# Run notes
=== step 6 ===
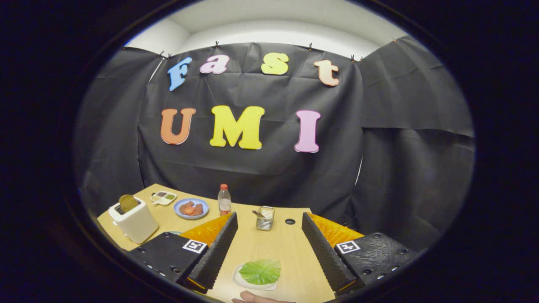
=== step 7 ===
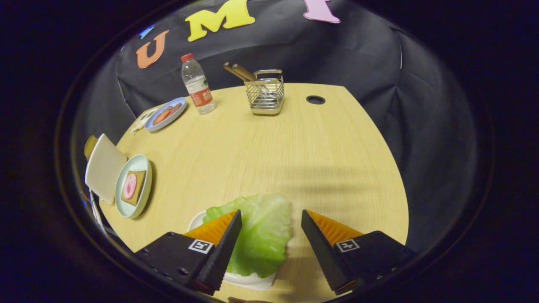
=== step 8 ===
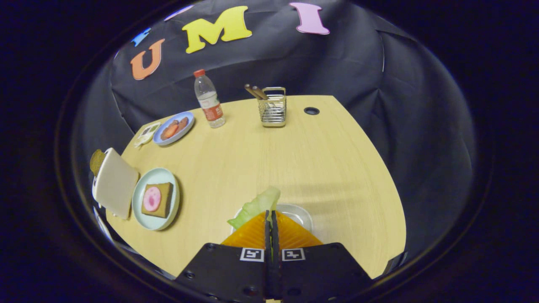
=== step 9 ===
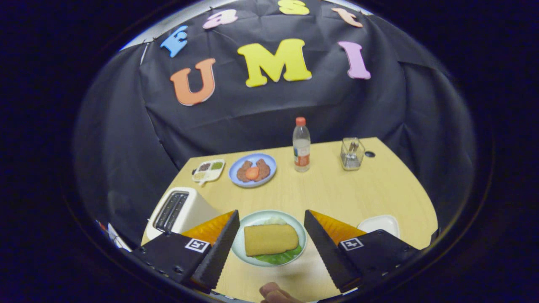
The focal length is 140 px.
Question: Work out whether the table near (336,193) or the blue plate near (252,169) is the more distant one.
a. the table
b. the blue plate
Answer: b. the blue plate

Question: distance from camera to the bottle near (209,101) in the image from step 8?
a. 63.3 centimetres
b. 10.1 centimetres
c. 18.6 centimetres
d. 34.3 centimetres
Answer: d. 34.3 centimetres

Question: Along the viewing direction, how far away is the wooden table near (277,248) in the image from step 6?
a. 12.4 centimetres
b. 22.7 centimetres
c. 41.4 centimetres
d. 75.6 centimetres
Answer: c. 41.4 centimetres

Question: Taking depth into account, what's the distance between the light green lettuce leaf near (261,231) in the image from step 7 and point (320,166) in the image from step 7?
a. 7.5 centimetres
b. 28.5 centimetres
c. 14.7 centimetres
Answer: c. 14.7 centimetres

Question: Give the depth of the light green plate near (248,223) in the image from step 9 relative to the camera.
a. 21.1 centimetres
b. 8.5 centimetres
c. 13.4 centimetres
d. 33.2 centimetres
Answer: d. 33.2 centimetres

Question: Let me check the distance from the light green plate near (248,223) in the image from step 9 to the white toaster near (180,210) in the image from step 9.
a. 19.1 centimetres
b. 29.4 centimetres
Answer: a. 19.1 centimetres

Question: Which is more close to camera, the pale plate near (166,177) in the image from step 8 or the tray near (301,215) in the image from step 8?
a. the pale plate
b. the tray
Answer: b. the tray

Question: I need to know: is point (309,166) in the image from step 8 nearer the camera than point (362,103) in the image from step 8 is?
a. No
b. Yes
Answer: b. Yes

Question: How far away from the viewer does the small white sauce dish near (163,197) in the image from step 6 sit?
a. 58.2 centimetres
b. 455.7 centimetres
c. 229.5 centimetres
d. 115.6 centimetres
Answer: a. 58.2 centimetres

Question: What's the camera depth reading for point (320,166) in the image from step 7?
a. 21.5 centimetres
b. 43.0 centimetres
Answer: a. 21.5 centimetres

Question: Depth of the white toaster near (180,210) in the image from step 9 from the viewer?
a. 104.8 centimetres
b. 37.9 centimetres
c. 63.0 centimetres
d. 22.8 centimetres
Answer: d. 22.8 centimetres

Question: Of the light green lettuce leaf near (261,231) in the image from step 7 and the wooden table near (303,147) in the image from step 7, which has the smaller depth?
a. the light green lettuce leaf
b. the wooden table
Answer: a. the light green lettuce leaf

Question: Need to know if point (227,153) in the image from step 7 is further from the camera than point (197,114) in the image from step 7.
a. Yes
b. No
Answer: b. No

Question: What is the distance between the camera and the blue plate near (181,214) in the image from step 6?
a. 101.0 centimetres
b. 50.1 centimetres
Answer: b. 50.1 centimetres

